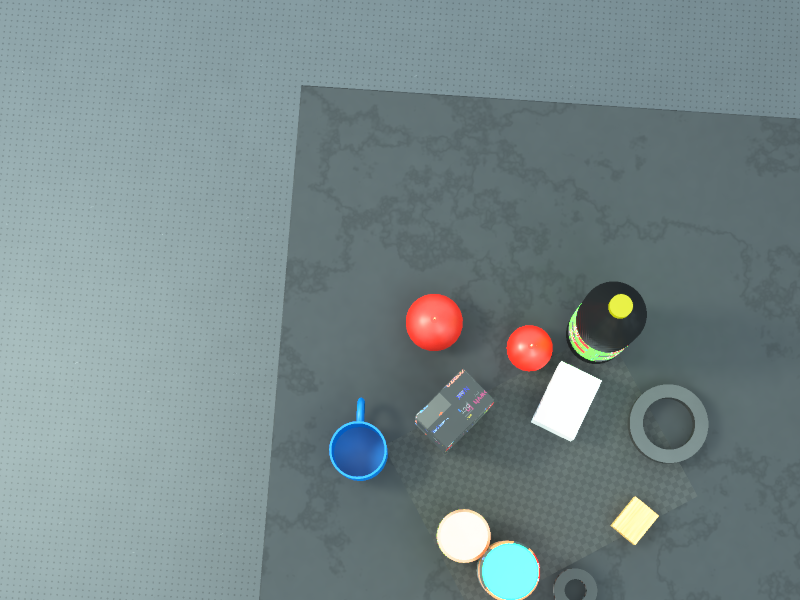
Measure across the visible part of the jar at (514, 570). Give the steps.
True size ≈ 8.5 cm
Edge pixels: (477, 570), (539, 570)
Size in the image = 539 - 477 = 62 px
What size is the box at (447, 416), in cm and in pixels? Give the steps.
True size ≈ 10.1 cm
Edge pixels: (428, 437), (479, 385)
Size in the image = sqrt((479 - 428)^2 + (437 - 385)^2) = 73 px
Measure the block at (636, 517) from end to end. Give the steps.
True size ≈ 5.5 cm
Edge pixels: (622, 535), (646, 506)
Size in the image = sqrt((646 - 622)^2 + (535 - 506)^2) = 38 px
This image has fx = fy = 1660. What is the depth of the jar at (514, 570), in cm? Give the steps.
Depth = focal length * true size / size in the image = 1660 * 8.5 / 62 = 227.6 cm
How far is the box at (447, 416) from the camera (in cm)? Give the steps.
Depth = focal length * true size / size in the image = 1660 * 10.1 / 73 = 229.7 cm
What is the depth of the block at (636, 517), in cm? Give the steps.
Depth = focal length * true size / size in the image = 1660 * 5.5 / 38 = 240.3 cm
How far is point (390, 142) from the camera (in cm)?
250.7
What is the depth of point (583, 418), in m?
2.389
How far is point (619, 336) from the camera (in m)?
2.208
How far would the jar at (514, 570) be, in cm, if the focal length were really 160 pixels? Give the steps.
Depth = focal length * true size / size in the image = 160 * 8.5 / 62 = 21.9 cm
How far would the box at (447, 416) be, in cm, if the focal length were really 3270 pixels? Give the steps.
Depth = focal length * true size / size in the image = 3270 * 10.1 / 73 = 452.4 cm
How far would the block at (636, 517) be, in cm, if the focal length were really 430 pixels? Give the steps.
Depth = focal length * true size / size in the image = 430 * 5.5 / 38 = 62.2 cm
